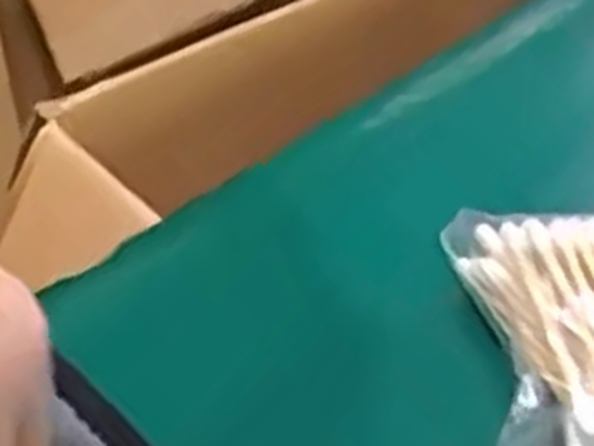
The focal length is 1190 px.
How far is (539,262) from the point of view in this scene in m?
0.258

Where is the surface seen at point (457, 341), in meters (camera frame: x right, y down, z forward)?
(0.037, 0.028, 0.275)

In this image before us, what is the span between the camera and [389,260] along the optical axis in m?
0.286

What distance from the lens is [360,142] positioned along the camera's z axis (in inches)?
13.04

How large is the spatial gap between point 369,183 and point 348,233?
2.2 cm

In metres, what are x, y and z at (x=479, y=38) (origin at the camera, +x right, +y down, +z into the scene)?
(0.055, -0.056, 0.358)

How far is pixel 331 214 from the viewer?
0.299 meters

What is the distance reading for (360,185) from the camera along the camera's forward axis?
30.9cm

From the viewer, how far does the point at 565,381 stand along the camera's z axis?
225mm

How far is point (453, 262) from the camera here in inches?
10.89

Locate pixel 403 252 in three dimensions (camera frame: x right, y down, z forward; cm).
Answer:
(2.6, 0.7, 28.5)

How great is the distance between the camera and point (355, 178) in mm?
312

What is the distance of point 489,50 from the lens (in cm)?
36.2
